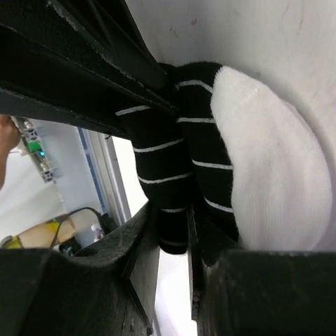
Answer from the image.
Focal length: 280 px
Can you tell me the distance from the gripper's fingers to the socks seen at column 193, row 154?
approx 0.043 meters

